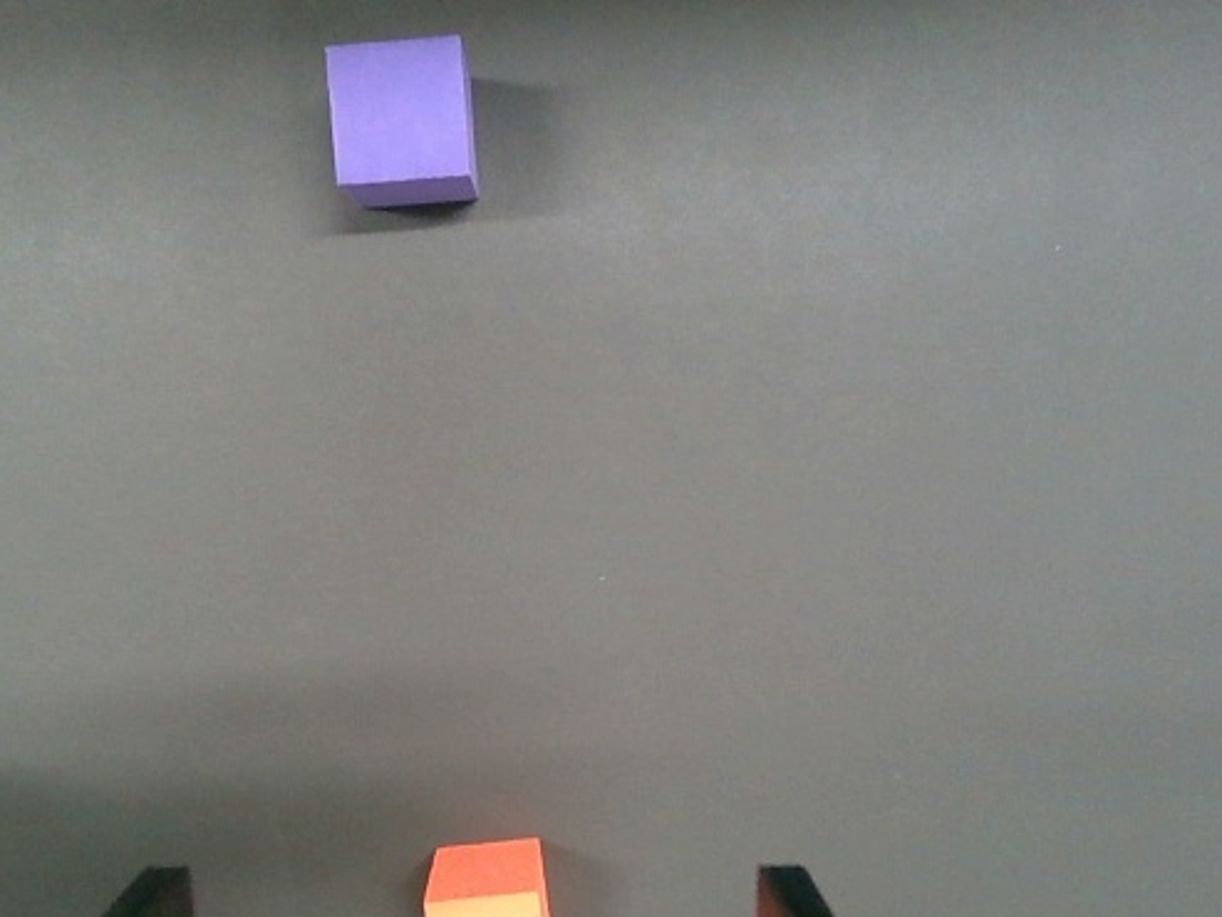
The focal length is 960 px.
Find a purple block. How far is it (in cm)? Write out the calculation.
Position in the image: (400, 92)
Edges: (334, 129), (472, 117)
Span in pixels = sqrt((472 - 334)**2 + (129 - 117)**2) = 139 px
Physical span ~ 6.3 cm
Depth = focal length * physical span / span in pixels = 960 * 6.3 / 139 = 43.5 cm
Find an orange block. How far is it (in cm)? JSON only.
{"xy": [489, 915], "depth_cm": 50.1}
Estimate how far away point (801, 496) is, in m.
0.515
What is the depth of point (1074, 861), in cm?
54.9
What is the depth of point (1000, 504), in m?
0.514
